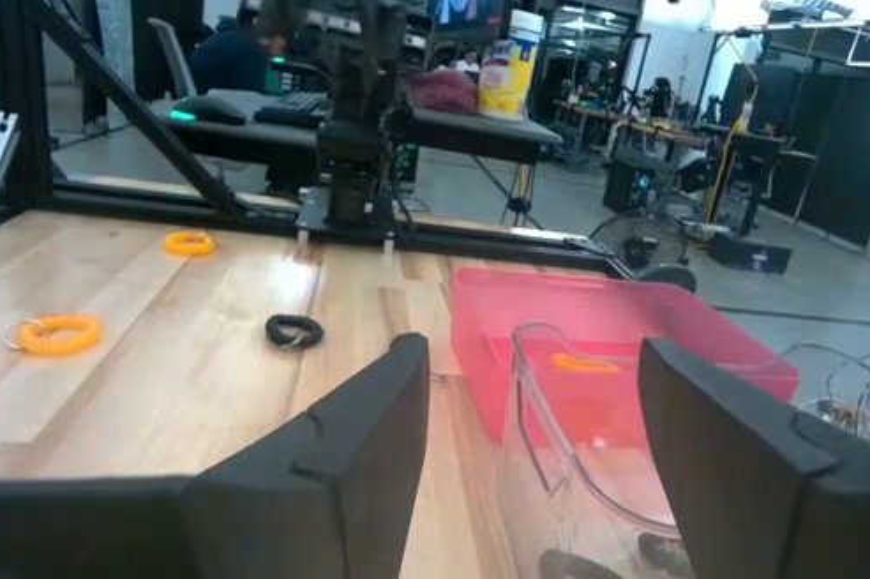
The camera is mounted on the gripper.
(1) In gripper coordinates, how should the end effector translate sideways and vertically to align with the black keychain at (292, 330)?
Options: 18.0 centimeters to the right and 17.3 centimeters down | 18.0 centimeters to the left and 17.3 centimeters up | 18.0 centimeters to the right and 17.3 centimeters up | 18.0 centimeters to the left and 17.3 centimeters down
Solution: 18.0 centimeters to the left and 17.3 centimeters down
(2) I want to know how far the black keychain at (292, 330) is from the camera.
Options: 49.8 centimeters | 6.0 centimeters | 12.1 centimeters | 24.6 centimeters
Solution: 49.8 centimeters
